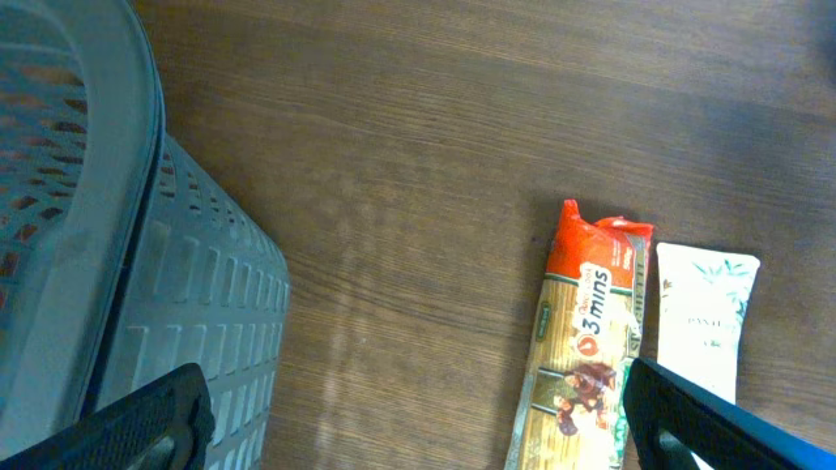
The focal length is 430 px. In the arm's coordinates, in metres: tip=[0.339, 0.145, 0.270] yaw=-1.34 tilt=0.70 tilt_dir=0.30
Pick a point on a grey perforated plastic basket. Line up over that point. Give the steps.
Grey perforated plastic basket: at (146, 287)
Spot straight below the gripper: (436, 352)
Gap right in the picture ≈ -0.099 m
Gap up in the picture ≈ 0.026 m
Picture right, in the arm's axes = (cos(yaw), sin(yaw)) = (cos(-1.34), sin(-1.34)) = (0.229, -0.973)
Picture up, in the arm's axes = (-sin(yaw), cos(yaw)) = (0.973, 0.229)
Move = gap right × picture right + gap up × picture up = -0.099 × (0.229, -0.973) + 0.026 × (0.973, 0.229) = (0.003, 0.102) m
Goal = tip + move = (0.339, 0.145) + (0.003, 0.102) = (0.342, 0.247) m
Distance to move = √(0.003² + 0.102²) = 0.102 m
Already lined up (within 0.02 m)? 0.102 ≥ 0.02, so no
